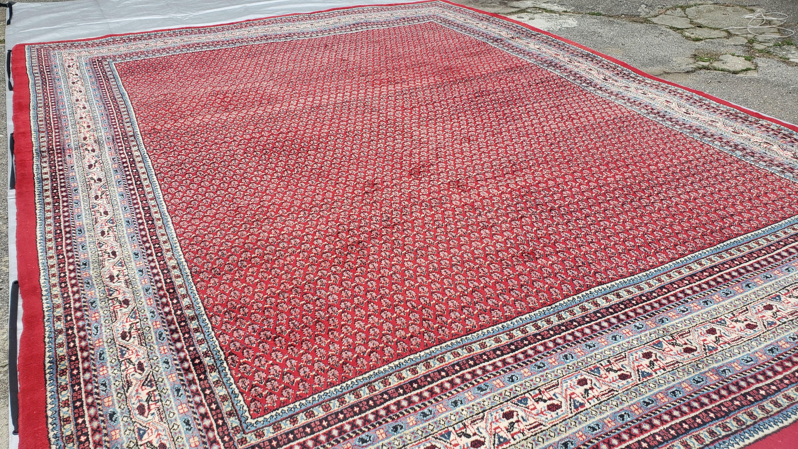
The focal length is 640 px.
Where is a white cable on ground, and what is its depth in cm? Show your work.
Location: (762, 21)
Opposite edges: (724, 28), (794, 29)
Apparent size = sqrt((794 - 724)**2 + (29 - 28)**2) = 70 px
Physical size ~ 45.0 cm
Distance from the camera = focal length * physical size / apparent size = 640 * 45.0 / 70 = 411.4 cm
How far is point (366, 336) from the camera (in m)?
1.86
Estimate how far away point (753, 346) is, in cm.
183.4
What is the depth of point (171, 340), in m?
1.83
